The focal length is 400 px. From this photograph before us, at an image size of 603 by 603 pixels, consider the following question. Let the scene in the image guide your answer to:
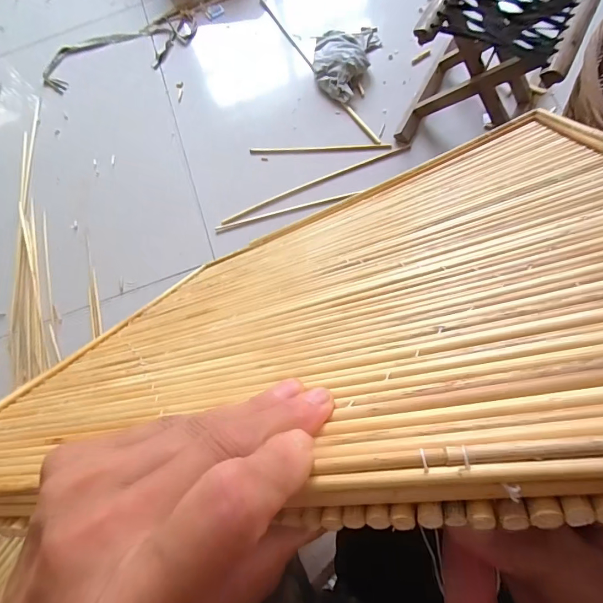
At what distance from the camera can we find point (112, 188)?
2.915 feet

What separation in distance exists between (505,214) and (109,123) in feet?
3.134

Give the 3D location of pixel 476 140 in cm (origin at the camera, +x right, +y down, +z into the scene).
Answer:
(20.4, -18.8, 46.3)

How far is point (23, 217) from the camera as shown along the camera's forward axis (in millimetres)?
888

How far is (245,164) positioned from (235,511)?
0.857 meters

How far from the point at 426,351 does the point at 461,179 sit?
27.1 centimetres

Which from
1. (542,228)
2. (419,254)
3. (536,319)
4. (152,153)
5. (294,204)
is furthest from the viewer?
(152,153)

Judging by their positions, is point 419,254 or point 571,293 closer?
point 571,293

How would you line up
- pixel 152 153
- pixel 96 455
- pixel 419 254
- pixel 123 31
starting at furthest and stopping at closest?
pixel 123 31, pixel 152 153, pixel 419 254, pixel 96 455

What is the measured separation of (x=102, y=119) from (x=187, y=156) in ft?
0.803

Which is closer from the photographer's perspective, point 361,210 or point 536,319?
point 536,319

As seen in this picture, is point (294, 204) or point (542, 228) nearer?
point (542, 228)

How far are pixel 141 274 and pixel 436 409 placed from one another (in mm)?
794

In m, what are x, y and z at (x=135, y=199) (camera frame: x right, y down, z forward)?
(-0.365, -0.224, 0.874)

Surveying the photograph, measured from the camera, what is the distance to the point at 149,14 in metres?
1.023

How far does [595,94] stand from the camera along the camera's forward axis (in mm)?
557

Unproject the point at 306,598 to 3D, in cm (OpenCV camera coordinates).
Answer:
(0.4, 22.2, 29.7)

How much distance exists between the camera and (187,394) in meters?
0.236

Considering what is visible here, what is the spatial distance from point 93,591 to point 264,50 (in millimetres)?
1085

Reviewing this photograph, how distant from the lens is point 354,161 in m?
0.857

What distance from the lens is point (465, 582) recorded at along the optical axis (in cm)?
14.5

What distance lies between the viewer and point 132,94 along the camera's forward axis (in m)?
0.951

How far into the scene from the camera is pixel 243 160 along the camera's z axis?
2.886 ft
